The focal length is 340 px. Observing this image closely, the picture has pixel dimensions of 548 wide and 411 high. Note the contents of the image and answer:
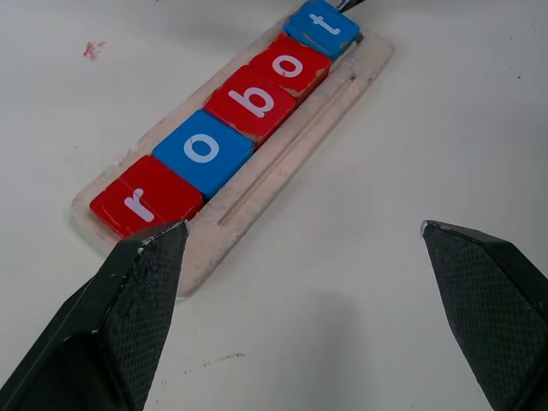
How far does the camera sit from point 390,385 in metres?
0.11

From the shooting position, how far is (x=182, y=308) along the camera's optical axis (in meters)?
0.12

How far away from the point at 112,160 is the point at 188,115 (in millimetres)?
37

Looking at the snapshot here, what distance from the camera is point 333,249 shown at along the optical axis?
0.442 ft

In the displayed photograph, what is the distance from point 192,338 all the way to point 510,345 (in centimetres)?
9.1

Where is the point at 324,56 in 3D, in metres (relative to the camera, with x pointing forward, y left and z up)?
(0.169, -0.026, 0.076)

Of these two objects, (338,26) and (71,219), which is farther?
(338,26)

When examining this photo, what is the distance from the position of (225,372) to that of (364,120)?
0.12m

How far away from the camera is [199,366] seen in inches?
4.37

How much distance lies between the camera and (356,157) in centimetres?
15.4

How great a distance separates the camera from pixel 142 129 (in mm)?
143

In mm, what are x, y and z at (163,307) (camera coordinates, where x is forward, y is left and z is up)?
(82, 27, -25)

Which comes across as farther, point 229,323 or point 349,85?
point 349,85

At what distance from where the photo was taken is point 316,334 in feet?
0.40

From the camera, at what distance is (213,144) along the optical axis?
5.50 inches

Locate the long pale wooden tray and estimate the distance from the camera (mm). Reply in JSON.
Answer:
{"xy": [282, 150], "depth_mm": 148}

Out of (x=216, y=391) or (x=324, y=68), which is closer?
(x=216, y=391)

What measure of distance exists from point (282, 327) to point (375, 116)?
0.11 m
